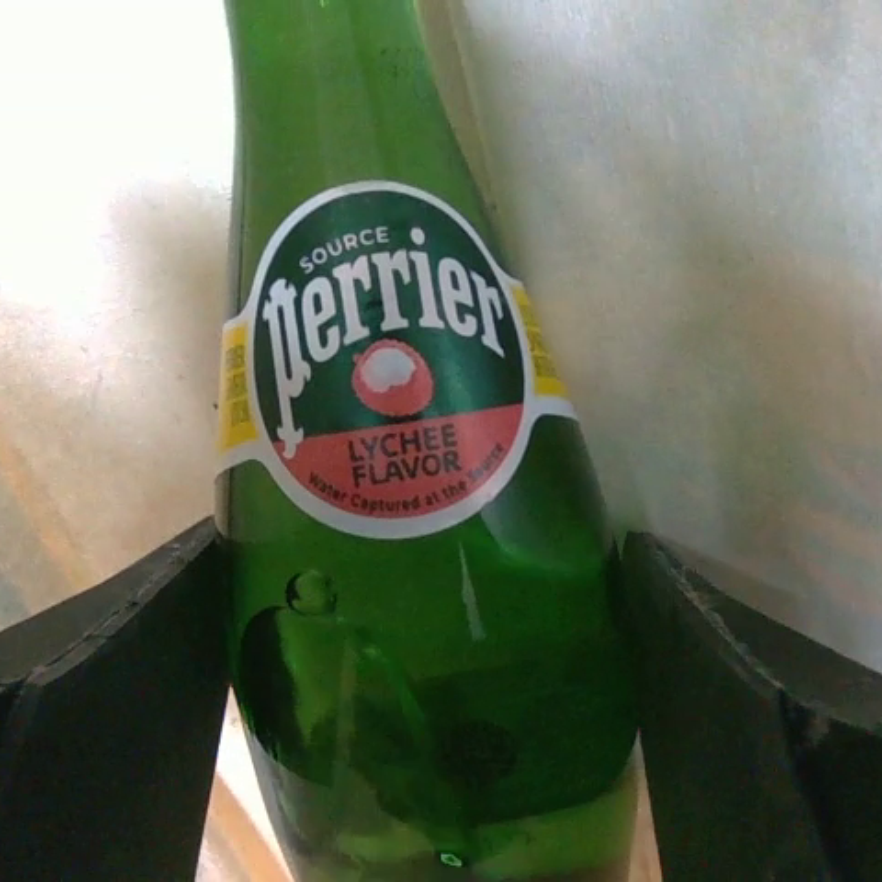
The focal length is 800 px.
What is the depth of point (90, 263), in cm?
16.4
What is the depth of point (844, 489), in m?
0.134
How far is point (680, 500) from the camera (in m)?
0.146
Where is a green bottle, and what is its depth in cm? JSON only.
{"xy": [388, 359], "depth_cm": 11.0}
